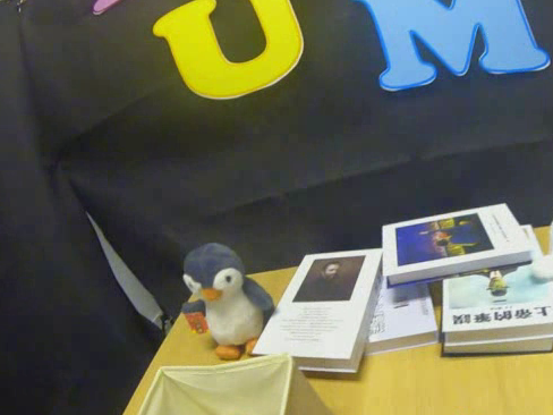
Quick one: depth of the penguin plush? I need it in cm. Just the number.
59.9

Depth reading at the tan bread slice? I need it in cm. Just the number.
tan bread slice not visible

